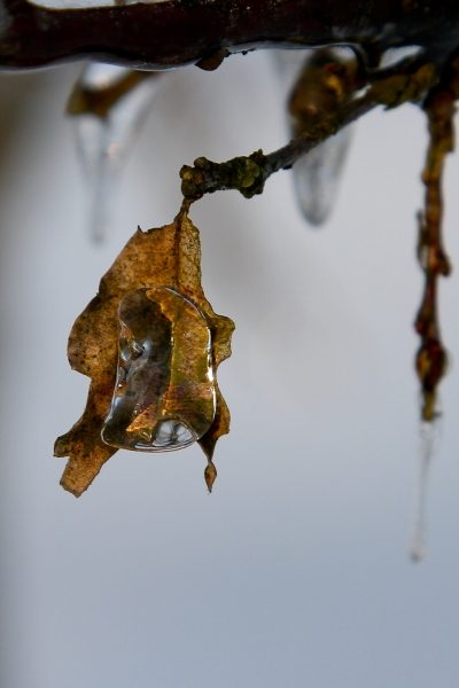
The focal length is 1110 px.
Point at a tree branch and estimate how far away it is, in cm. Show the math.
Pixel: (302, 145)
Endpoints: (185, 197), (435, 71)
Size in the image = √((435 - 185)² + (197 - 71)²) = 280 px
Real size ≈ 3.1 cm
Depth = focal length × real size / size in the image = 1110 × 3.1 / 280 = 12.3 cm
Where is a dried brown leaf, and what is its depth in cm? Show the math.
Pixel: (100, 341)
Endpoints: (75, 494), (183, 212)
Size in the image = √((183 - 75)² + (494 - 212)²) = 302 px
Real size ≈ 3.3 cm
Depth = focal length × real size / size in the image = 1110 × 3.3 / 302 = 12.1 cm
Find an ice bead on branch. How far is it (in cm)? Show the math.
Pixel: (309, 110)
Endpoints: (318, 48), (318, 223)
Size in the image = 223 - 48 = 175 px
Real size ≈ 2.4 cm
Depth = focal length × real size / size in the image = 1110 × 2.4 / 175 = 15.2 cm
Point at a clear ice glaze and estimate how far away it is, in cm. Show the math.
Pixel: (161, 374)
Endpoints: (156, 451), (165, 287)
Size in the image = √((165 - 156)² + (451 - 287)²) = 164 px
Real size ≈ 1.8 cm
Depth = focal length × real size / size in the image = 1110 × 1.8 / 164 = 12.2 cm
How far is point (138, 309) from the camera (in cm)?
12.2
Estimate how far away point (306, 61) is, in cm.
14.7
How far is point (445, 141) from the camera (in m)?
0.13
